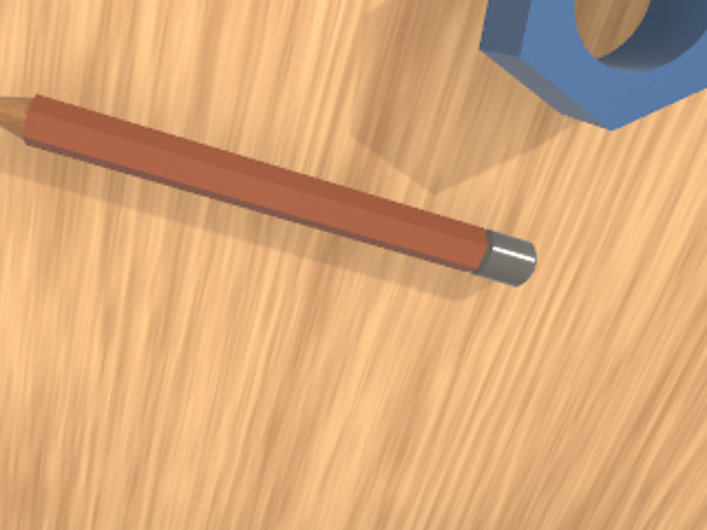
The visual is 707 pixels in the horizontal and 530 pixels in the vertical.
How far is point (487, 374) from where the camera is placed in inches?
5.62

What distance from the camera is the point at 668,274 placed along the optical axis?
14.1 cm

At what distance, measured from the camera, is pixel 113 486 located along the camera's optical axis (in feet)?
0.45

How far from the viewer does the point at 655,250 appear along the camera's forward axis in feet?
0.46

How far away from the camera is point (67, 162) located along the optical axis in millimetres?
113

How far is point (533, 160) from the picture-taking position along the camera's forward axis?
12.9 centimetres

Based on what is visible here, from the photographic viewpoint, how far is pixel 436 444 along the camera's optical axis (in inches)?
5.78

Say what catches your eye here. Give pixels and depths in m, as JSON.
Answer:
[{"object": "pencil", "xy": [257, 186], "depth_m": 0.113}, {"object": "nut", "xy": [677, 25], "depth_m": 0.114}]

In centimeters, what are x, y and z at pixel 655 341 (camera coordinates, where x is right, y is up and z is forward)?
(5.7, -1.5, 14.6)

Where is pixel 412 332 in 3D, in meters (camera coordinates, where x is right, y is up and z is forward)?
(0.011, -0.013, 0.136)

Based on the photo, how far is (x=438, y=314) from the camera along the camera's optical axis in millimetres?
136
